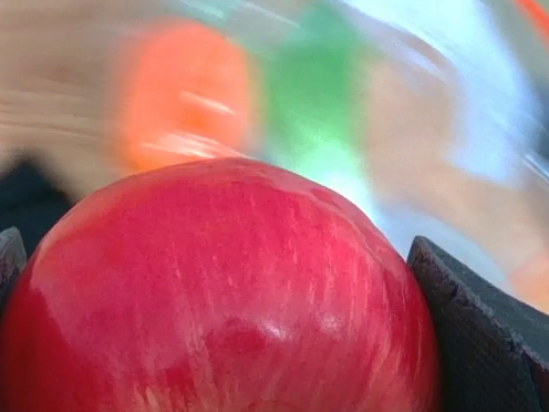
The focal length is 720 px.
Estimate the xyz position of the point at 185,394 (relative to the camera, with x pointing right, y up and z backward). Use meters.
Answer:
(-0.012, -0.024, -0.094)

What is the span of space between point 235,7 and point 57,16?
0.109 metres

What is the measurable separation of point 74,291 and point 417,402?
5.2 centimetres

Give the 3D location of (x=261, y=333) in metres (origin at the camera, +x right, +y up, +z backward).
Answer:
(-0.002, -0.017, -0.096)

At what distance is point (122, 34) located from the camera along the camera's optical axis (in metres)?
0.396

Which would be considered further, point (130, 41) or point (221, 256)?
point (130, 41)

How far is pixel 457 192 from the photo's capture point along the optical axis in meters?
0.530

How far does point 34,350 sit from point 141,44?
32.3cm

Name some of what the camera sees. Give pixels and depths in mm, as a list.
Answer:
- pinched apple (217,351): 95 mm

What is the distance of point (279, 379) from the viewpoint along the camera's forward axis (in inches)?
3.77

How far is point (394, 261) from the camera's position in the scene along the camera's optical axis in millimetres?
119

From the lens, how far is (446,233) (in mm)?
525

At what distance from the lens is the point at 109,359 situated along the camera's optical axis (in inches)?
3.76

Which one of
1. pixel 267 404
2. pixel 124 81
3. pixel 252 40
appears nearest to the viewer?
pixel 267 404

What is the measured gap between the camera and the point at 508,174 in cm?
55.3

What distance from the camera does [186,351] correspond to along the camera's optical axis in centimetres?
9.4

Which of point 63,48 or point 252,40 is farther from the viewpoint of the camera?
point 252,40

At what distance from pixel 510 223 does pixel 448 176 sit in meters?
0.072
